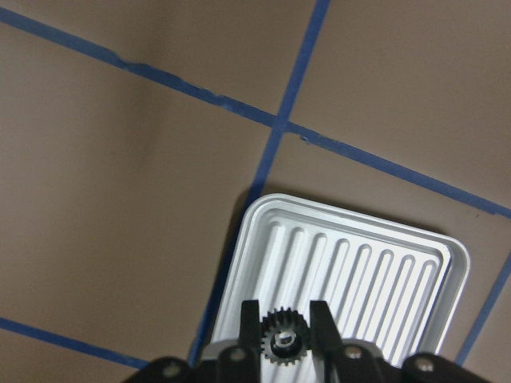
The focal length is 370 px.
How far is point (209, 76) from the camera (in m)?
0.282
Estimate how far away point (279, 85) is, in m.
0.286
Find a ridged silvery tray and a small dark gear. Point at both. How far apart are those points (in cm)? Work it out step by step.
Ridged silvery tray: pixel (389, 278), depth ≈ 32.4 cm
Small dark gear: pixel (286, 333), depth ≈ 14.7 cm
Difference in the image plane ≈ 10.6 cm
Depth difference = 32.4 - 14.7 = 17.7 cm
Distance = √(difference in the image plane² + depth difference²) = √(10.6² + 17.7²) = 20.6 cm
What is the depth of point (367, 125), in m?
0.297
